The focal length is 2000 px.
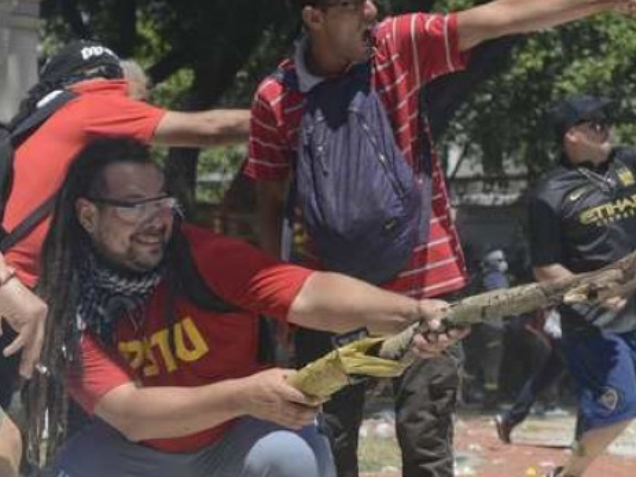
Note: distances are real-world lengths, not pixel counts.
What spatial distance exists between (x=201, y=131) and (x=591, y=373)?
3.39m

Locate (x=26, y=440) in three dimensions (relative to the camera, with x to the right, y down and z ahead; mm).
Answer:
(-748, 519, 5117)

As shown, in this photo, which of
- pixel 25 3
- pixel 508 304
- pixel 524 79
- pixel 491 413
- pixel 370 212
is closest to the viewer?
pixel 508 304

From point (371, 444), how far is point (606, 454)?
166 centimetres

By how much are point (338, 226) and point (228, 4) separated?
1585cm

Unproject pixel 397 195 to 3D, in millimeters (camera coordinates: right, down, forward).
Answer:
(223, -119, 5635)

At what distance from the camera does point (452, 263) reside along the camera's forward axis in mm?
5840

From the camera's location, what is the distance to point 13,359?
6406 millimetres

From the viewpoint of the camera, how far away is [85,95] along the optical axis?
601 cm

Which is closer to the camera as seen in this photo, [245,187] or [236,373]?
[236,373]

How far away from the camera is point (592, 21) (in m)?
31.2

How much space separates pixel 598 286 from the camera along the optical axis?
4.38 metres

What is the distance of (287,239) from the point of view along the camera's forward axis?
19.3 feet

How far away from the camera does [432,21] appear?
5.64m

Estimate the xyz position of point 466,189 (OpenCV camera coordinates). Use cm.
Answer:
(314, -105, 4259)

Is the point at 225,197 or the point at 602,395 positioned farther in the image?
the point at 602,395

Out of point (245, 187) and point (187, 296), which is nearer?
point (187, 296)

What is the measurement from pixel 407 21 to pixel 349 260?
0.70 m

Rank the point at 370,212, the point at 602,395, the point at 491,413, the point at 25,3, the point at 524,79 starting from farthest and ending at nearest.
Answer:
the point at 524,79 > the point at 491,413 > the point at 25,3 > the point at 602,395 > the point at 370,212

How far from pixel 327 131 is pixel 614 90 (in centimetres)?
2718

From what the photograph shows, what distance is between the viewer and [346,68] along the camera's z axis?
225 inches

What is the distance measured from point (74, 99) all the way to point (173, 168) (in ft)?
1.84

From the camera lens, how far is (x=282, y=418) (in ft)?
15.5
